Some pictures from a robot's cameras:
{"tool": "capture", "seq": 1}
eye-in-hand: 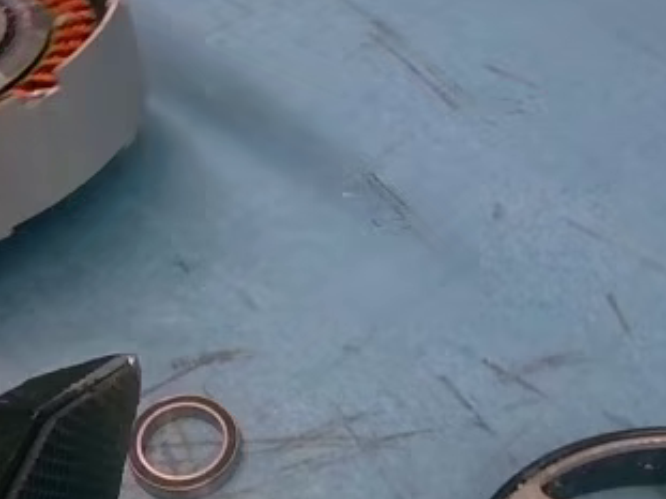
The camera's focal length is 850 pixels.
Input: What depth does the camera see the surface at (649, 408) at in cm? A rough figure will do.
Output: Its depth is about 17 cm.
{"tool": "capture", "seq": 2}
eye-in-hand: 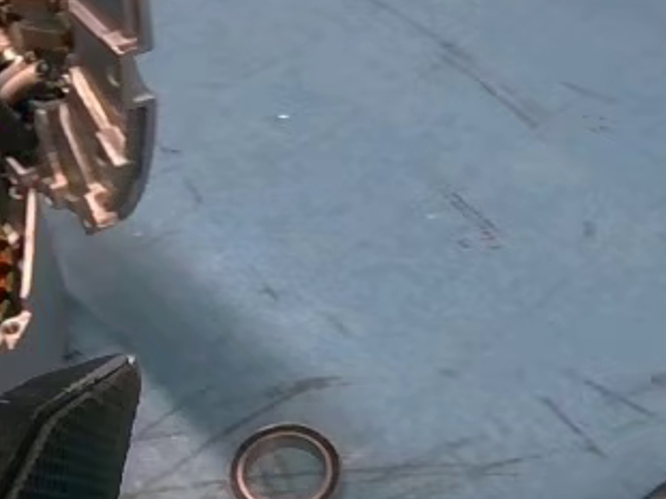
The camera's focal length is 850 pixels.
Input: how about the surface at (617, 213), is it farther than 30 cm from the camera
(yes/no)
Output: No
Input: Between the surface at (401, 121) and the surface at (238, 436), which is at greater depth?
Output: It's the surface at (401, 121).
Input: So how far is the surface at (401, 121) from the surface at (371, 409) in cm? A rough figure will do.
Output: My estimate is 9 cm.
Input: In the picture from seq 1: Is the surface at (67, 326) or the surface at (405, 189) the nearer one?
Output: The surface at (67, 326) is in front.
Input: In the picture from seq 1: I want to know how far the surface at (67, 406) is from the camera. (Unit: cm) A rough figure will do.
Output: I'd say 8 cm.
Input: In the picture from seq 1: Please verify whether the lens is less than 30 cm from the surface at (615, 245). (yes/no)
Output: Yes
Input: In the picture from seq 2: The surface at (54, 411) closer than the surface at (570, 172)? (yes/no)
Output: Yes
